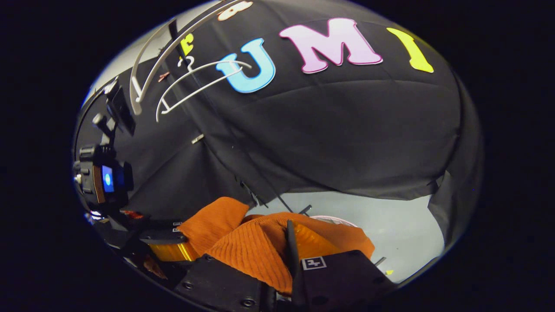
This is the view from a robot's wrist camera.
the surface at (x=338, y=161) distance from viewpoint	75.4 centimetres
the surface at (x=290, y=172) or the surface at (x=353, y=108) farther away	the surface at (x=290, y=172)
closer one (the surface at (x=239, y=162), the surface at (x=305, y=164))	the surface at (x=305, y=164)
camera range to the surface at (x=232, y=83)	58.9 centimetres
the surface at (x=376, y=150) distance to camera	59.2 centimetres
